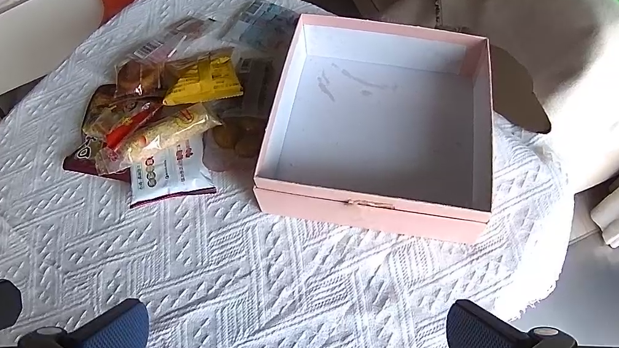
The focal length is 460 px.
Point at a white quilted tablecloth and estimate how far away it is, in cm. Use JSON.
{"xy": [266, 302], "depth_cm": 39.3}
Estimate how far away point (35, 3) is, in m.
0.824
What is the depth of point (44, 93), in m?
0.515
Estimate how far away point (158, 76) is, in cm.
47.7
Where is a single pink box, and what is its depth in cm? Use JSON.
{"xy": [379, 124], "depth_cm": 46.2}
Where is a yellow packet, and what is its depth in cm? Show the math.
Position in the image: (204, 81)
Opposite edges: (172, 85), (236, 73)
Apparent span = √((236 − 172)² + (85 − 73)²) = 65 px
Real span ≈ 6.8 cm
Depth = focal length × real span ÷ apparent span = 460 × 6.8 ÷ 65 = 48.1 cm
